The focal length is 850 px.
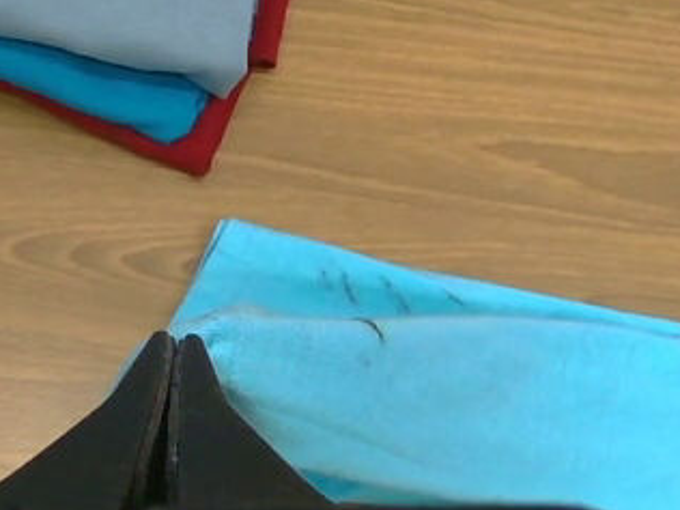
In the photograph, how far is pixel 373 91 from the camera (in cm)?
42.5

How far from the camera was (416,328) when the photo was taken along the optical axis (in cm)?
36.3

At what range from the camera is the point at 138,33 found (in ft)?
1.16

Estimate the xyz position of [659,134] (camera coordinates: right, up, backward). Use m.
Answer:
(0.158, 0.061, -0.450)

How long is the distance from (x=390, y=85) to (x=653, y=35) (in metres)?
0.15

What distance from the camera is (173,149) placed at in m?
0.38

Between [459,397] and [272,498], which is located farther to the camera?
[459,397]

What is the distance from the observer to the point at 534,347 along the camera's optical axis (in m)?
0.37

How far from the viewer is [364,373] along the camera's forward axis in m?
0.35

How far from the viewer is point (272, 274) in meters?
0.38

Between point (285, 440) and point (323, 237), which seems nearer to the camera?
point (285, 440)

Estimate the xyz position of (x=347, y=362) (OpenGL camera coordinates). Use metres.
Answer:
(0.002, -0.044, -0.351)

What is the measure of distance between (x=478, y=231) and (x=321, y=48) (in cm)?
12.0

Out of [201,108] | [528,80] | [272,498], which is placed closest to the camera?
[272,498]

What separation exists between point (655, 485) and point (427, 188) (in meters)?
0.16

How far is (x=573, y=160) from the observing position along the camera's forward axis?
0.43m

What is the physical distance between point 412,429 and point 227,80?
0.17 meters

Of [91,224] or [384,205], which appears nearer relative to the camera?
[91,224]

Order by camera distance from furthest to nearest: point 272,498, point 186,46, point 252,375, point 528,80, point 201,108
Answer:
1. point 528,80
2. point 201,108
3. point 186,46
4. point 252,375
5. point 272,498

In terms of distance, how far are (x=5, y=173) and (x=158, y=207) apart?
73 mm

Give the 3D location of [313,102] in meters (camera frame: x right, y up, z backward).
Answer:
(-0.014, 0.075, -0.416)

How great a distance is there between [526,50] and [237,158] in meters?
0.16

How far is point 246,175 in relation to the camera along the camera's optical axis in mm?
396
